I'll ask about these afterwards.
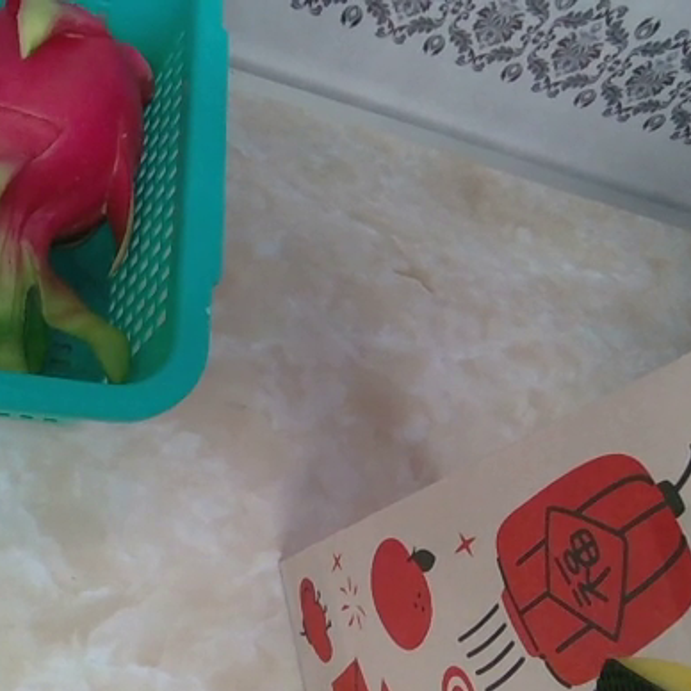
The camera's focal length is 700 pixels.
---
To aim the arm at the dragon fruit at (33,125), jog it 0.089 m to the left and 0.060 m up.
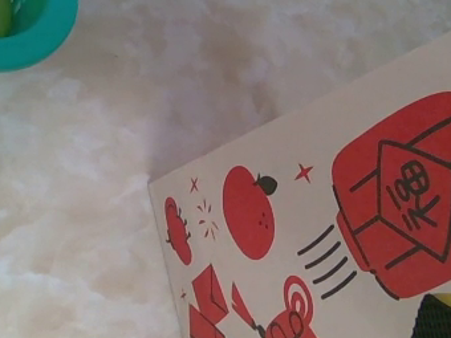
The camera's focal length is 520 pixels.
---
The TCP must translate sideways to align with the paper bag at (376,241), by 0.065 m to the right.
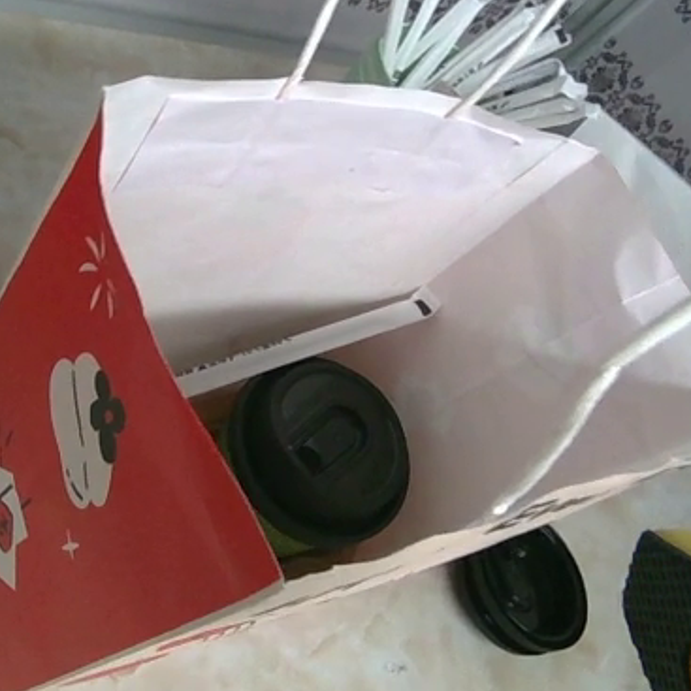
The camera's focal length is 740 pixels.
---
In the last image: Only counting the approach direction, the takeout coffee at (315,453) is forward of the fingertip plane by 0.190 m.
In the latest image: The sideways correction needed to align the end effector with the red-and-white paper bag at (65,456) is 0.054 m to the left.
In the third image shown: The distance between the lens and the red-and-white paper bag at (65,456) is 0.202 m.
